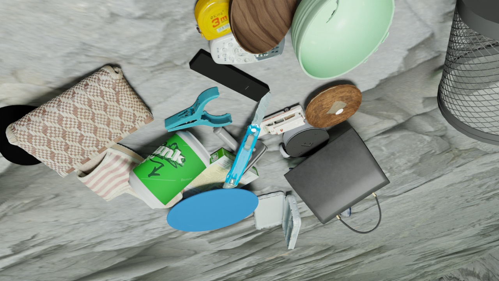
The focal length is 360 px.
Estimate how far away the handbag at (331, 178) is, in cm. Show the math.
Opposite edges: (316, 151), (378, 226)
Real span across the line of sight ≈ 20.6 cm
Span in the image = sqrt((378 - 316)^2 + (226 - 151)^2) = 97 px
Distance = focal length * real span / span in the image = 360 * 20.6 / 97 = 76.5 cm
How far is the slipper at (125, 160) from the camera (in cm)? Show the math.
Opposite edges: (102, 153), (169, 207)
Real span across the line of sight ≈ 17.3 cm
Span in the image = sqrt((169 - 102)^2 + (207 - 153)^2) = 86 px
Distance = focal length * real span / span in the image = 360 * 17.3 / 86 = 72.4 cm
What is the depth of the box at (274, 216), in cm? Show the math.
Opposite edges: (289, 194), (289, 249)
Real span across the line of sight ≈ 15.5 cm
Span in the image = 249 - 194 = 55 px
Distance = focal length * real span / span in the image = 360 * 15.5 / 55 = 101.5 cm
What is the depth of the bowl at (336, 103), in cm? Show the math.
Opposite edges: (305, 118), (361, 92)
Real span across the line of sight ≈ 11.9 cm
Span in the image = sqrt((361 - 305)^2 + (118 - 92)^2) = 62 px
Distance = focal length * real span / span in the image = 360 * 11.9 / 62 = 69.1 cm
